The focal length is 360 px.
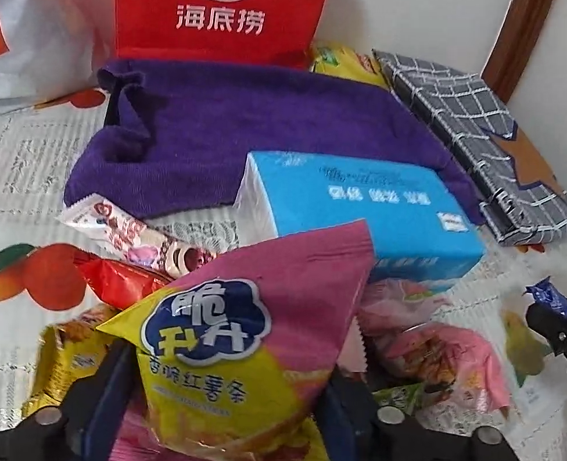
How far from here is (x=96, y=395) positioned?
7.2 cm

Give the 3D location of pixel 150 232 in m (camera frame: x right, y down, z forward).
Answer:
(-0.078, 0.001, 0.199)

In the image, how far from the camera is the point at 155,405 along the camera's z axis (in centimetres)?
8.9

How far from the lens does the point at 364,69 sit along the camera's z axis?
459mm

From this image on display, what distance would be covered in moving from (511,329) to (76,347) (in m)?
0.312

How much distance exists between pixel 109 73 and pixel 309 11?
226 mm

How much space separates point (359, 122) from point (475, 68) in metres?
0.430

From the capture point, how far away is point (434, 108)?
1.269ft

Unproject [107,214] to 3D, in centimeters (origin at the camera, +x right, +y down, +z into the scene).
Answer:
(-11.0, -1.1, 20.5)

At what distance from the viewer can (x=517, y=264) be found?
31.7 cm

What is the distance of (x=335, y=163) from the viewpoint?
0.223 metres

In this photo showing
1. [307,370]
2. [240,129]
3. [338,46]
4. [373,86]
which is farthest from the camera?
[338,46]

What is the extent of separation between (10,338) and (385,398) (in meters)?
0.191

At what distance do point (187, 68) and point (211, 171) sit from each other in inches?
7.79

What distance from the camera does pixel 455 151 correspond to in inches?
14.70

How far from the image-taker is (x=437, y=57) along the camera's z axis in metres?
0.566

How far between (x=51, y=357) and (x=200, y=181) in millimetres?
147

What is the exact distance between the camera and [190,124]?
0.318m

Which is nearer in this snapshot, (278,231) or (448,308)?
(278,231)

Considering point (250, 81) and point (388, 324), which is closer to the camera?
point (388, 324)

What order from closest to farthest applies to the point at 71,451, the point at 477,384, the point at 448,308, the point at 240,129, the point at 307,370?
the point at 71,451 < the point at 307,370 < the point at 477,384 < the point at 448,308 < the point at 240,129

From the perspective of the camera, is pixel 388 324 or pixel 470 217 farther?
pixel 470 217

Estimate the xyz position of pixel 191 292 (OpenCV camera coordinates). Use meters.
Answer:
(-0.027, 0.018, 0.101)
